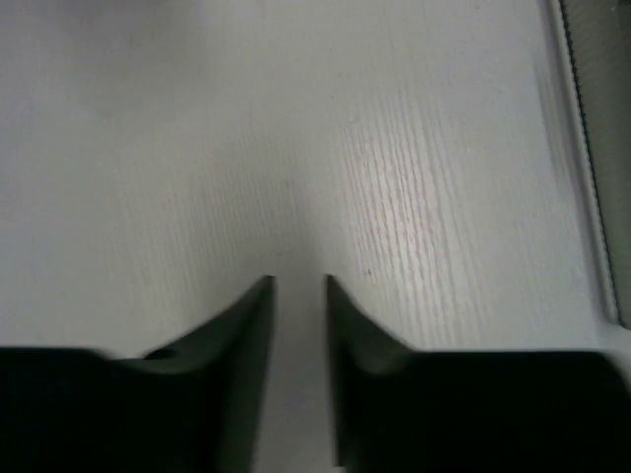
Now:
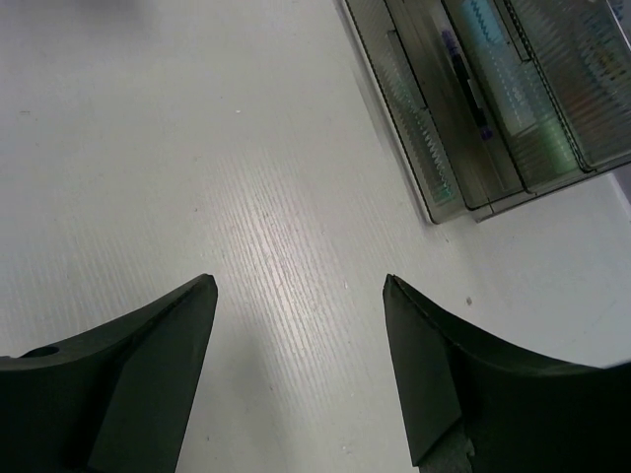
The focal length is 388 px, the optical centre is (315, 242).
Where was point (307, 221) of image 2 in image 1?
[419, 291]
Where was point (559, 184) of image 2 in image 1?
out of view
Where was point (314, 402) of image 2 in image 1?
out of view
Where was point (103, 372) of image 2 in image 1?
on the gripper
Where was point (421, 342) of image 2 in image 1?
on the gripper
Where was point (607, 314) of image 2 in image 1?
out of view
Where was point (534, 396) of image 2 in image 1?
on the gripper
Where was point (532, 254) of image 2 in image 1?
out of view
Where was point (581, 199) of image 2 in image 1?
out of view
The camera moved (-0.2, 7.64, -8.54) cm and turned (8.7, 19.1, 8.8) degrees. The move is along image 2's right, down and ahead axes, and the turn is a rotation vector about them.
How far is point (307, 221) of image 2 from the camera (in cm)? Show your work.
Match in image 1: (419, 291)
Lens distortion: small
Corrected for the turn = (419, 291) rotated by (-8.7, -19.1, -8.8) degrees = (299, 343)
Disparity in y = 343 - 221 = 122 px
Pixels from centre = 343 - 242 = 101 px
Depth = (focal length × move down - pixels from centre × move ahead) / disparity = (388 × 7.64 - 101 × (-8.54)) / 122 = (2964.32 - (-862.54)) / 122 = 3826.86 / 122 = 31.4 cm
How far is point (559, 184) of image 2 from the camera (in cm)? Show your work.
Match in image 1: out of view, so can't triangulate
Depth ≈ 26.5 cm
